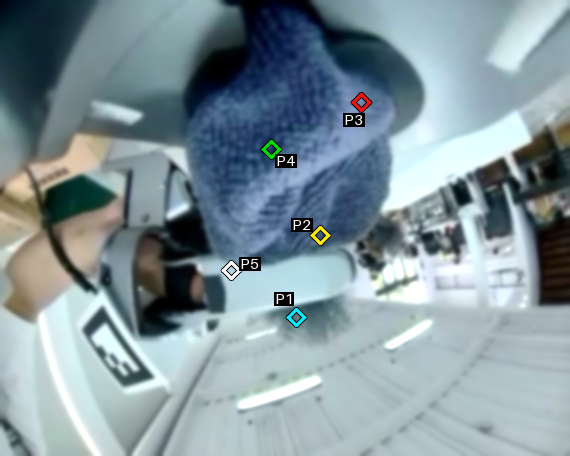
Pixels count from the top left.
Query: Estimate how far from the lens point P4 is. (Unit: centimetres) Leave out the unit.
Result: 5.4
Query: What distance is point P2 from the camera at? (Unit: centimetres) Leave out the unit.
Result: 8.2
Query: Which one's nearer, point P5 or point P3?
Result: point P3
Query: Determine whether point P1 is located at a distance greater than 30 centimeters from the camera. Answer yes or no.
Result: No.
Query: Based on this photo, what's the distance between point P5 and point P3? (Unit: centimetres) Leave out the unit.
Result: 10.3
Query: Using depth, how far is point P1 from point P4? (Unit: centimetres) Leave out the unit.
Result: 10.5
